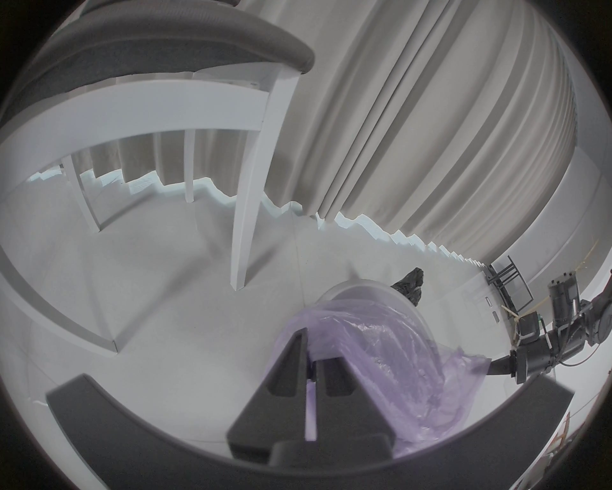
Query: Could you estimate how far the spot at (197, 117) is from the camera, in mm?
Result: 93
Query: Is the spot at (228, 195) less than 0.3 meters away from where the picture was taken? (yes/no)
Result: No
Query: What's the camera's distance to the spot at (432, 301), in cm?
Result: 65.6
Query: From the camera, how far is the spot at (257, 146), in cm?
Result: 15.5
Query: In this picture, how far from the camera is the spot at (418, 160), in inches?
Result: 23.0
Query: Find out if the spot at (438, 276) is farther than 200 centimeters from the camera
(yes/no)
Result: No
